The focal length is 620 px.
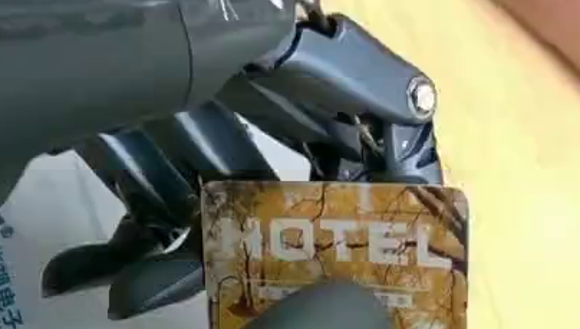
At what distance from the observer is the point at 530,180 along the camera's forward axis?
350 millimetres

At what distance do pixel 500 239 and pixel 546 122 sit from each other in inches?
4.17

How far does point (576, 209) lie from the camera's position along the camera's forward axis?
351 mm

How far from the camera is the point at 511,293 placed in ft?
0.99

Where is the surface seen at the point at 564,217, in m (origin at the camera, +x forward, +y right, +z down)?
(0.344, 0.163, 0.031)

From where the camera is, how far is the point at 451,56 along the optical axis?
0.38 m

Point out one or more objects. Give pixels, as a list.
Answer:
- white card reader [9, 295]

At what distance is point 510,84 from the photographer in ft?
1.27

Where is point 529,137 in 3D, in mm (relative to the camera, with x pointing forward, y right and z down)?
(368, 148, -17)

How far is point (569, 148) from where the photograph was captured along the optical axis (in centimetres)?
37.7

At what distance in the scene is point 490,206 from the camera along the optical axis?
1.077ft

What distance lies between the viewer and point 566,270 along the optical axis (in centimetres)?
32.4
